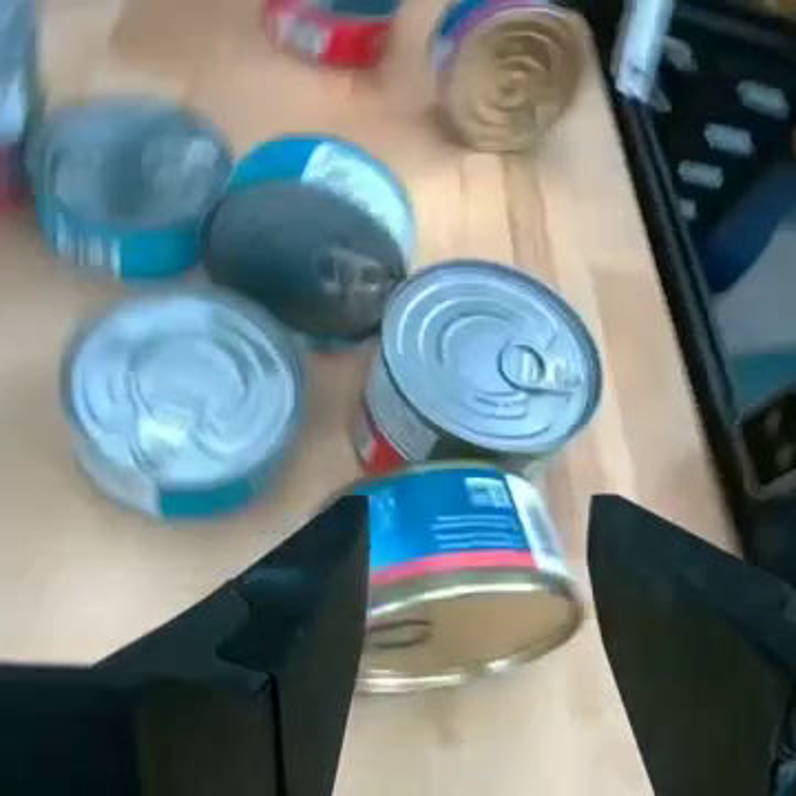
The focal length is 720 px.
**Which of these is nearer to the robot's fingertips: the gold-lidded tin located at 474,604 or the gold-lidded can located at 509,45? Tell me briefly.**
The gold-lidded tin.

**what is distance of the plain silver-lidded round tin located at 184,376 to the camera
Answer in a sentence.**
The plain silver-lidded round tin located at 184,376 sits about 10.3 in away.

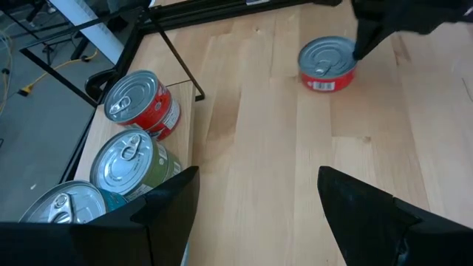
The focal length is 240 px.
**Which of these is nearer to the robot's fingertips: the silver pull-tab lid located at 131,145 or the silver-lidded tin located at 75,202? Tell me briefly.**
The silver-lidded tin.

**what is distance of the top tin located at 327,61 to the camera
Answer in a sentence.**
The top tin located at 327,61 sits about 13.7 in away.

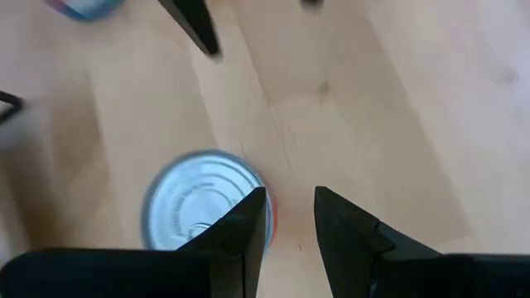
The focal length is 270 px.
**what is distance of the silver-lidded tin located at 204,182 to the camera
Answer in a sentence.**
The silver-lidded tin sits about 6.1 in away.

